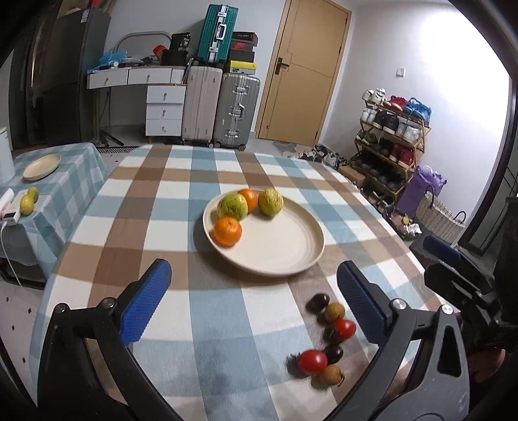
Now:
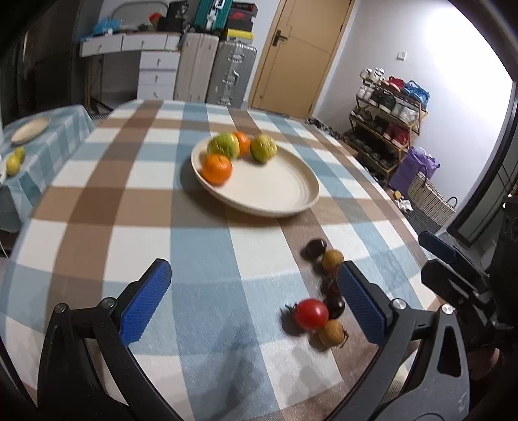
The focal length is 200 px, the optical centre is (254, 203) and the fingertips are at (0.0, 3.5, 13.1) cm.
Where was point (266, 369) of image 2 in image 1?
[274, 404]
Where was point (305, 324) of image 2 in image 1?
[307, 370]
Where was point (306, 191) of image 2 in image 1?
[312, 244]
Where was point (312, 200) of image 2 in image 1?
[318, 254]
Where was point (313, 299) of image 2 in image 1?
[315, 349]
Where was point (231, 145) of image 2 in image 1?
[240, 207]
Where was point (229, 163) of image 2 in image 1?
[238, 225]
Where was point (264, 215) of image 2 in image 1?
[272, 275]
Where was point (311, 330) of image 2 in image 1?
[313, 374]
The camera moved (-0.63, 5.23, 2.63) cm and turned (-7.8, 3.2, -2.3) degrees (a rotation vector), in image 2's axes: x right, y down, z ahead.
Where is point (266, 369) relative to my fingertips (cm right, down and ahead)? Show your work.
Same point in image 1: (274, 404)
Lens distortion: too large to triangulate
Estimated depth ≈ 13.7 cm
Right of the camera ≈ 1.2 cm
Down from the camera ≈ 15.4 cm
Offset = (right, down, depth) - fingertips = (1.2, 15.4, 13.7) - (0.0, 3.5, 13.1) = (1.2, 11.9, 0.6) cm
Would closing now pinch that exact spot? no
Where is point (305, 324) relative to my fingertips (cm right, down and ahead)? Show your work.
Same point in image 1: (307, 370)
Lens distortion: too large to triangulate
Estimated depth ≈ 16.5 cm
Right of the camera ≈ 5.1 cm
Down from the camera ≈ 11.9 cm
Offset = (right, down, depth) - fingertips = (5.1, 11.9, 16.5) - (0.0, 3.5, 13.1) = (5.1, 8.4, 3.4) cm
Would closing now pinch that exact spot? no
